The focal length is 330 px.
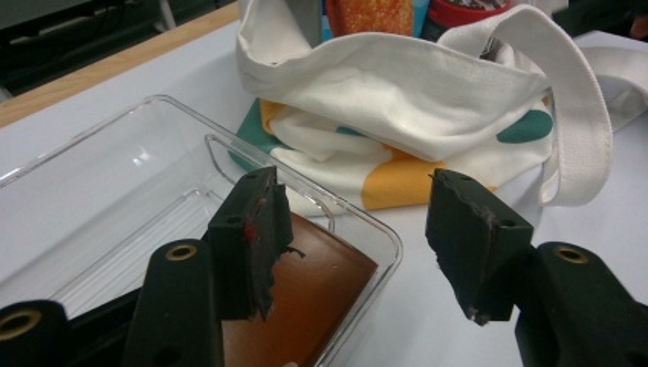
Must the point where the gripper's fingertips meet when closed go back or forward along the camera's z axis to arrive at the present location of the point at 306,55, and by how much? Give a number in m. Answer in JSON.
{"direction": "forward", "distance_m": 0.055}

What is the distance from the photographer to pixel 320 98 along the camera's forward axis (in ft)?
0.615

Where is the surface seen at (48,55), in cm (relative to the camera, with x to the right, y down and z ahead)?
(-127.6, -59.3, 152.3)

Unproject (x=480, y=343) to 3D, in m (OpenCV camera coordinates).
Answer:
(0.082, 0.084, 0.173)

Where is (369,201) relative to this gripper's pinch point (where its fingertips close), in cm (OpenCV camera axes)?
(1.9, 0.3, 9.8)

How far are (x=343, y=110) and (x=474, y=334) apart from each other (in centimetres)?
13.9

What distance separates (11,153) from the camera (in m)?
0.261

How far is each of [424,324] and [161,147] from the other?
0.754 ft

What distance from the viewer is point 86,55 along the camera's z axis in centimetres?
152.7

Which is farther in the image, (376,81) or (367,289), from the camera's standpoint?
(376,81)

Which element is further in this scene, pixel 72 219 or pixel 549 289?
pixel 72 219

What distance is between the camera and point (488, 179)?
9.15 inches

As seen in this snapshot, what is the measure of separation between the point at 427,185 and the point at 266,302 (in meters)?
0.152

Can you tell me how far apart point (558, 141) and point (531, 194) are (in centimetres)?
7.3

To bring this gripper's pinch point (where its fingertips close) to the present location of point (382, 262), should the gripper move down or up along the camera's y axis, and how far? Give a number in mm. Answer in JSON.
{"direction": "down", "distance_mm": 23}

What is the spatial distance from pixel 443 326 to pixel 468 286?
116 mm

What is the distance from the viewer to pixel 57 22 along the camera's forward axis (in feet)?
5.421

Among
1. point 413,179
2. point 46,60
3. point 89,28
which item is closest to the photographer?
point 413,179

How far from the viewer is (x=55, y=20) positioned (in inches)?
64.69

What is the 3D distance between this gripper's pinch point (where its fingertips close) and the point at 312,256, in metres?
0.034

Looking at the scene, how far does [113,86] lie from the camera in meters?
0.319

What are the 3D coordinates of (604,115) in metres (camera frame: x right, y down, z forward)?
(0.143, -0.035, 0.168)

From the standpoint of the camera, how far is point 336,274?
0.426 ft

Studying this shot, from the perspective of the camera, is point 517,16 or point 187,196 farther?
point 187,196

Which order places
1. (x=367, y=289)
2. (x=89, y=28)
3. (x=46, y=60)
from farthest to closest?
(x=89, y=28) → (x=46, y=60) → (x=367, y=289)

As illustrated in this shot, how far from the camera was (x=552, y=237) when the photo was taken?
21.2 centimetres
